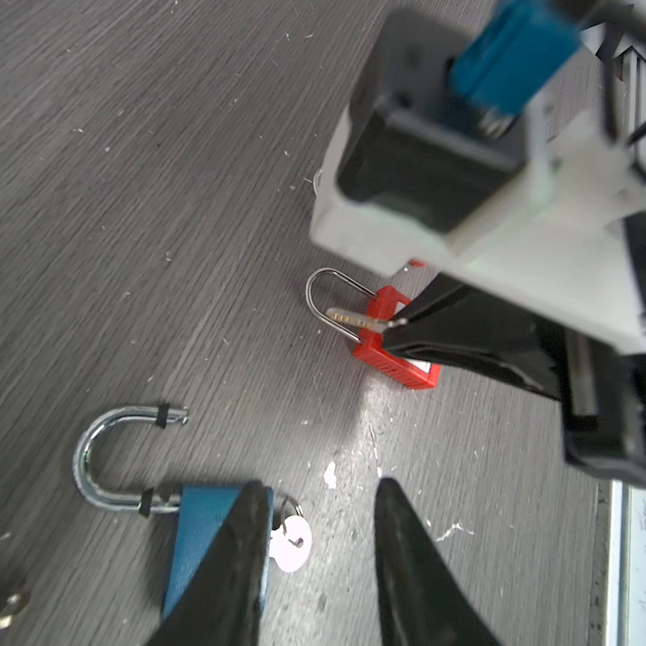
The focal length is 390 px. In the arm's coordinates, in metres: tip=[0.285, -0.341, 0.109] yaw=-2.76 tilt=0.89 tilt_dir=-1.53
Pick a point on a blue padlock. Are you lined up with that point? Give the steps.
Blue padlock: at (197, 528)
Going straight down, the gripper lands at: (234, 476)
Gap right in the image ≈ -0.016 m
Gap up in the image ≈ -0.016 m
Image right, in the arm's axes = (cos(yaw), sin(yaw)) = (cos(-2.76), sin(-2.76)) = (-0.928, -0.372)
Image up, in the arm's axes = (-sin(yaw), cos(yaw)) = (0.372, -0.928)
Move = gap right · image right + gap up · image up = -0.016 · (-0.928, -0.372) + (-0.016) · (0.372, -0.928) = (0.009, 0.021) m
New position = tip + move = (0.285, -0.341) + (0.009, 0.021) = (0.294, -0.320) m
Distance to move = √(0.009² + 0.021²) = 0.023 m
Lined up (within 0.02 m)? 0.023 ≥ 0.02, so no
